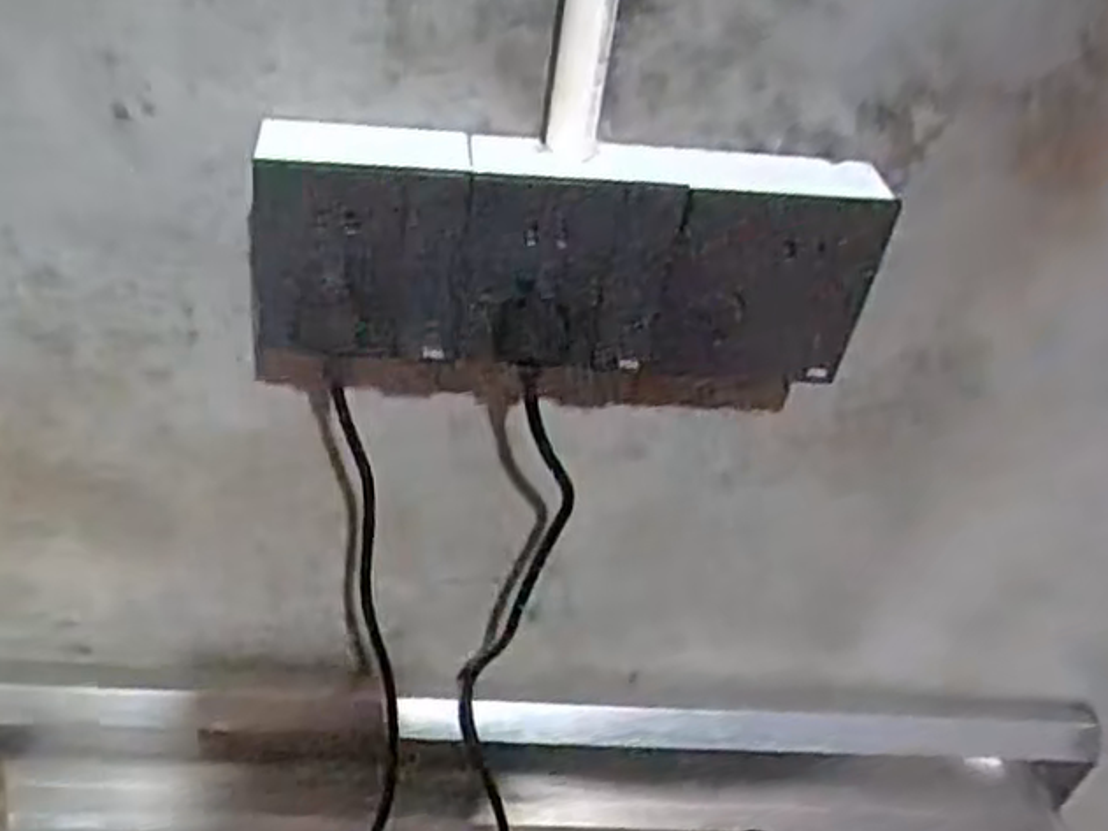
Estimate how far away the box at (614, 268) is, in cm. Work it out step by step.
Edges: (251, 247), (884, 255)
Actual size ~ 27.2 cm
Size in the image = sqrt((884 - 251)**2 + (255 - 247)**2) = 633 px
Focal length ~ 1180 px
Distance from the camera = focal length * actual size / size in the image = 1180 * 27.2 / 633 = 50.7 cm
